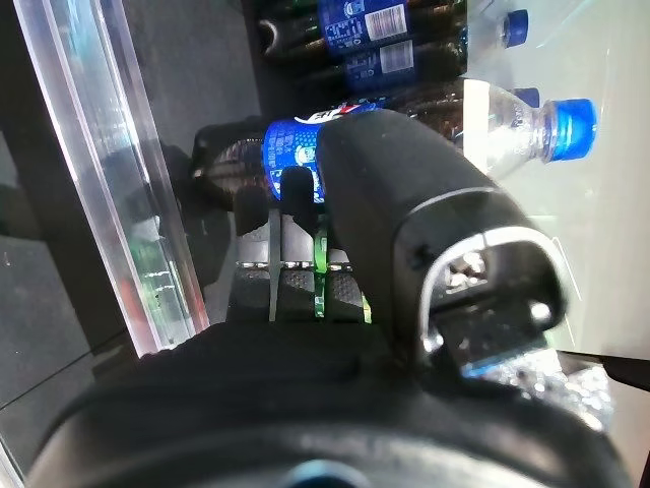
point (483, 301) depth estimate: 2 inches
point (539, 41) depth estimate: 11 inches
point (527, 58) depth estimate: 11 inches
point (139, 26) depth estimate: 7 inches
